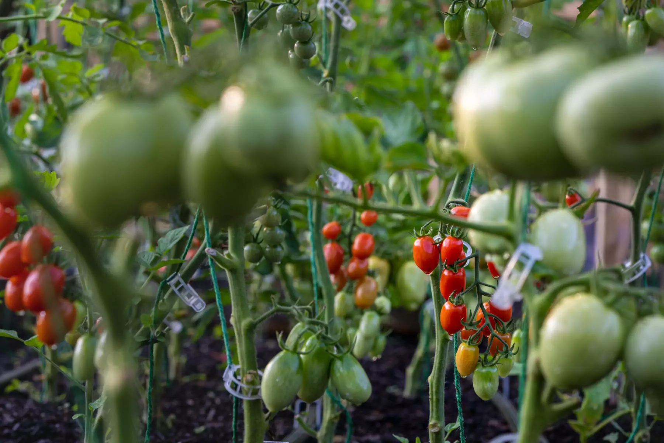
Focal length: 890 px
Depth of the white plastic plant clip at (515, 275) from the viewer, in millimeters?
479 mm
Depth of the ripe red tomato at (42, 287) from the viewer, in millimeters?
564 mm
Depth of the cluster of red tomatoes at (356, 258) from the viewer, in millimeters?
1051 mm
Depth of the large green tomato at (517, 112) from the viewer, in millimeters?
412 mm
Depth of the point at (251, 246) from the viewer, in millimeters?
922 mm
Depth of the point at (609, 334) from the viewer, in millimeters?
452 mm
